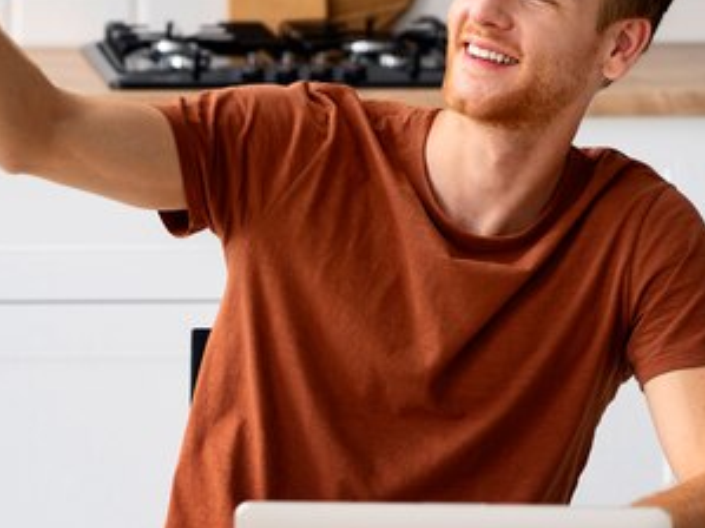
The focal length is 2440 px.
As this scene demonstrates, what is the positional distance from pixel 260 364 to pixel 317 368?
0.05m

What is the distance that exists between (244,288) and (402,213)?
0.15 meters

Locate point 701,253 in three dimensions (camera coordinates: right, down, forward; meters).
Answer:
(0.30, -0.01, 2.09)

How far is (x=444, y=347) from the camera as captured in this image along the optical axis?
2.07 metres

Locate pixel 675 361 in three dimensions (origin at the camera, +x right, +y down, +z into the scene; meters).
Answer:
(0.27, 0.08, 2.03)

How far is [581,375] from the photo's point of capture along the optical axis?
2.08m

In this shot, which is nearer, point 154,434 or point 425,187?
point 425,187

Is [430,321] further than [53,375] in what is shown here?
No

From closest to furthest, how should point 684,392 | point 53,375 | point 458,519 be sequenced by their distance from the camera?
1. point 458,519
2. point 684,392
3. point 53,375

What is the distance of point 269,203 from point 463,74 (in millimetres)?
204

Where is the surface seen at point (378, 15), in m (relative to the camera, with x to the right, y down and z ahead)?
(0.04, -0.40, 3.88)

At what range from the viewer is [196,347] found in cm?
222

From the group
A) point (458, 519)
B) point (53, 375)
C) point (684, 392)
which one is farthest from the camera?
point (53, 375)

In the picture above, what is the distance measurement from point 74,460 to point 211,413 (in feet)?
3.86

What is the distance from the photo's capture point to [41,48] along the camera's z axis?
151 inches

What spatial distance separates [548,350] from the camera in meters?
2.07

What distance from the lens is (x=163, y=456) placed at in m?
3.29

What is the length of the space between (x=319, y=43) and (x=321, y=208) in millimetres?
1372

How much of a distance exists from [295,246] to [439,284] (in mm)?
139

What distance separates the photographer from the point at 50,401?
3262 mm

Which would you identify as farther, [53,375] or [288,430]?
[53,375]

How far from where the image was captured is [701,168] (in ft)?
10.8

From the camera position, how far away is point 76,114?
82.0 inches
